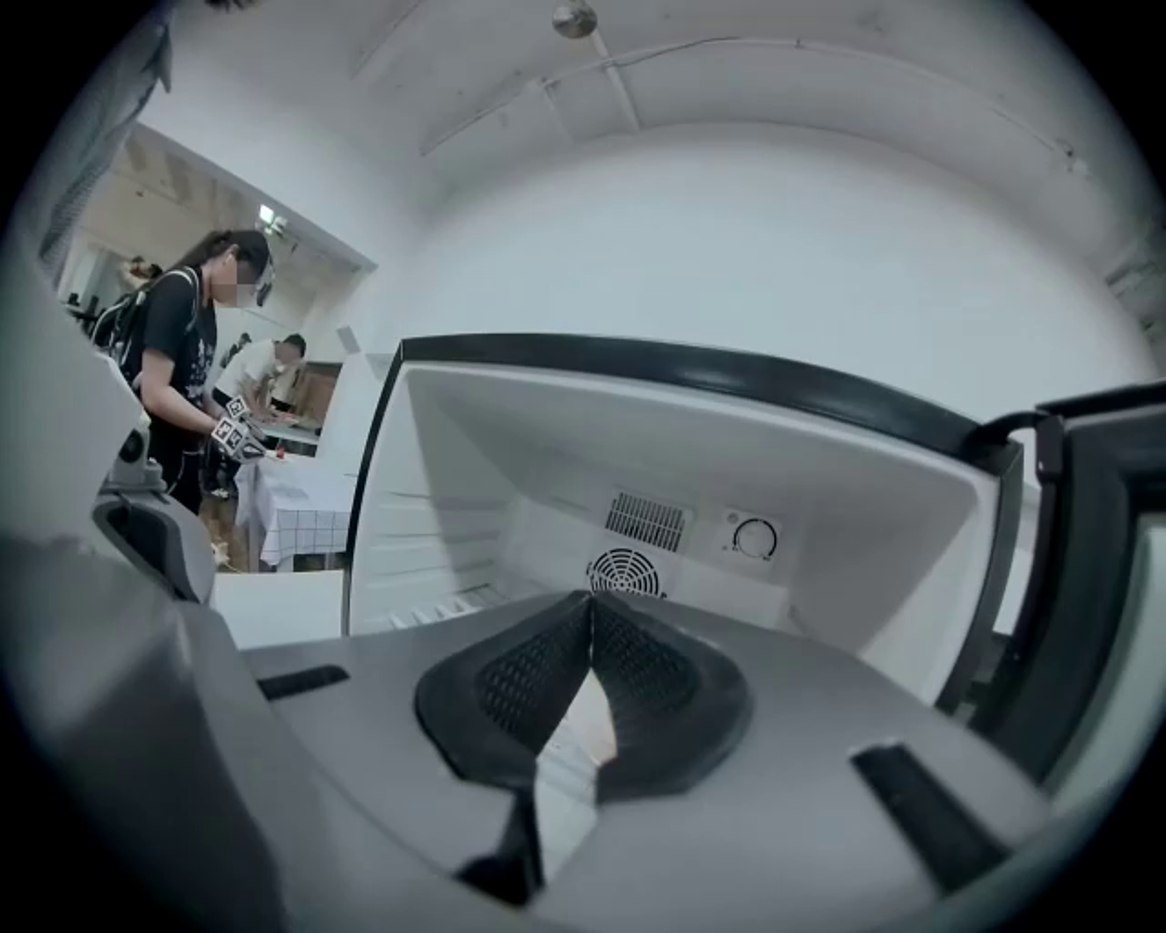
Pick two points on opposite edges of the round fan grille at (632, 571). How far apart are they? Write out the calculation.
Actual span ≈ 8.3 cm
Edges: (589, 566), (658, 574)
Span in the image = √((658 - 589)² + (574 - 566)²) = 69 px
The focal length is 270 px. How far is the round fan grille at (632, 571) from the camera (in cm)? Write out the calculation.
Distance = focal length × actual span / span in the image = 270 × 8.3 / 69 = 32.5 cm
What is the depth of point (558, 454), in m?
0.37
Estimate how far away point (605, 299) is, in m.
0.83
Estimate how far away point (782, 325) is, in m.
0.59
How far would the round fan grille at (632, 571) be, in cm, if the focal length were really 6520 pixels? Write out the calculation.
Distance = focal length × actual span / span in the image = 6520 × 8.3 / 69 = 784.3 cm
